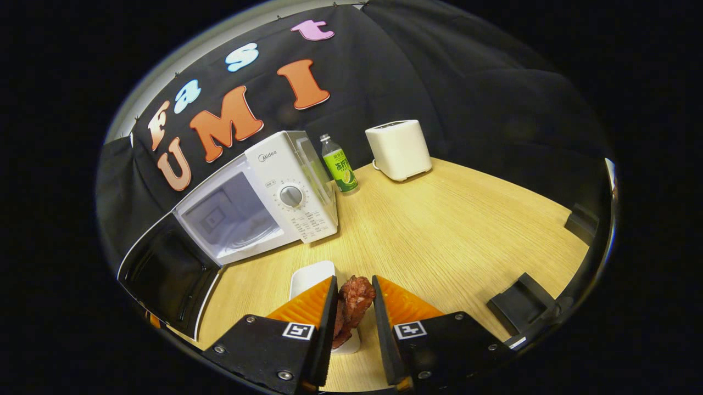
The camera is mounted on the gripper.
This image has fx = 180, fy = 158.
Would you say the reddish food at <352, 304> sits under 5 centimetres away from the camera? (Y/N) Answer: N
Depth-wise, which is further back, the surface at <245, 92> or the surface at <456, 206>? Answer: the surface at <245, 92>
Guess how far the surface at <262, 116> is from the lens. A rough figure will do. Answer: 59 centimetres
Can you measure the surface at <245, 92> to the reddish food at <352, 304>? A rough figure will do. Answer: 89 centimetres
